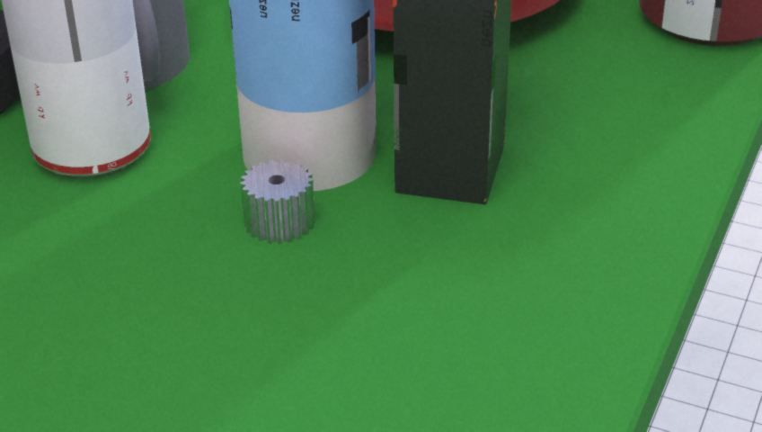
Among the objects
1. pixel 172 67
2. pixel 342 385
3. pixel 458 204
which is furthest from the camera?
pixel 172 67

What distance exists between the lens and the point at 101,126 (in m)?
0.58

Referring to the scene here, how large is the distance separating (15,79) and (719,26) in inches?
13.47

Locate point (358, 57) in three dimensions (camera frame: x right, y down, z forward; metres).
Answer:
(-0.009, -0.066, 0.561)

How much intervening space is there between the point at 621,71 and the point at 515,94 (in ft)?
0.19

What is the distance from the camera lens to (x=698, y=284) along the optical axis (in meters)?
0.55

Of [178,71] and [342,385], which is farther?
[178,71]

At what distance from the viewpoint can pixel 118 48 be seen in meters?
0.57

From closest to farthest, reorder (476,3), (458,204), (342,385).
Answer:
(342,385) → (476,3) → (458,204)

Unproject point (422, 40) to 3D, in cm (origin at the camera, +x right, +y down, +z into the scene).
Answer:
(1.7, -6.9, 53.7)

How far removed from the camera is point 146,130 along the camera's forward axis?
1.986ft

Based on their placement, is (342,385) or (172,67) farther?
(172,67)

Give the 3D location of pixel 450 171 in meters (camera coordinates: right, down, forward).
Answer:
(0.029, -0.019, 0.570)

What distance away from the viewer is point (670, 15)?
679mm

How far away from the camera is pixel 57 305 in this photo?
527mm

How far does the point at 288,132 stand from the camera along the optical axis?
570mm

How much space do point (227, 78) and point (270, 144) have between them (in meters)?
0.10

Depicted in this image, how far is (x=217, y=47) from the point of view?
689mm

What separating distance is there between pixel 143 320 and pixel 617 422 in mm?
183

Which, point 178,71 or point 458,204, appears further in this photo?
point 178,71

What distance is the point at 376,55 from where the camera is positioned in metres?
0.68

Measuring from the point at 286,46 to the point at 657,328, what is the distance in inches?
7.21

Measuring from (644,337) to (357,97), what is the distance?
157 mm
